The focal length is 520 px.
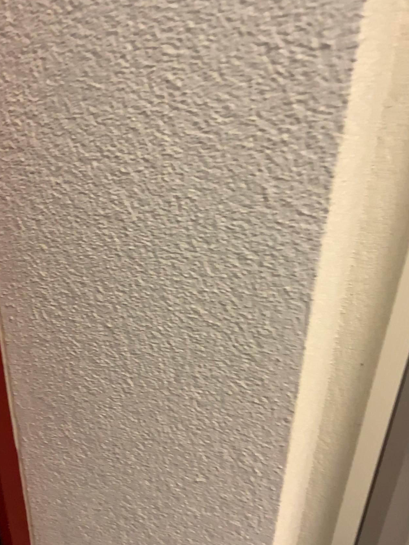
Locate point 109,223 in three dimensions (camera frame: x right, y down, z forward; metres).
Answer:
(-0.08, -0.04, 0.41)

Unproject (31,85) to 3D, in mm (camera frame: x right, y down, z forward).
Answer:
(-131, -142, 395)

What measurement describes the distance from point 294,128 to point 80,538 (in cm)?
54

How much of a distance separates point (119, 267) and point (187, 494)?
239 millimetres

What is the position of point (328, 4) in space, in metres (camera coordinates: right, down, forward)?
(0.07, -0.15, 0.29)

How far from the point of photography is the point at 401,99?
1.93 feet

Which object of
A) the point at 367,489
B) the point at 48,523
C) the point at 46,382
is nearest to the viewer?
the point at 46,382

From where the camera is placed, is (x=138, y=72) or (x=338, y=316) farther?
(x=338, y=316)

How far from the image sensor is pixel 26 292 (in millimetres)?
489

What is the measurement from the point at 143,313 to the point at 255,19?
24 cm

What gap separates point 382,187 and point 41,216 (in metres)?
0.40

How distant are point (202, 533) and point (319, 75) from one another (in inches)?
17.3

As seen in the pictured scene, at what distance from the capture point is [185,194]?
38cm

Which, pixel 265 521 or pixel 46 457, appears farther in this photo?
pixel 46 457

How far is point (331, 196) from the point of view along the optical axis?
34cm

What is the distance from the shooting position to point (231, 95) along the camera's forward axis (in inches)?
13.1

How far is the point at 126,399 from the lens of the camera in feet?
1.59

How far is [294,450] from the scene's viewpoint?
0.45 metres

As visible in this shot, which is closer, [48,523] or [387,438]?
[48,523]

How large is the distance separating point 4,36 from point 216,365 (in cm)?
30

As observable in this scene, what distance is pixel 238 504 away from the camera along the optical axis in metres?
0.48

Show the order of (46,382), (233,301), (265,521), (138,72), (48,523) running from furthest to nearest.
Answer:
1. (48,523)
2. (46,382)
3. (265,521)
4. (233,301)
5. (138,72)

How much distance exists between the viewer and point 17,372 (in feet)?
1.77
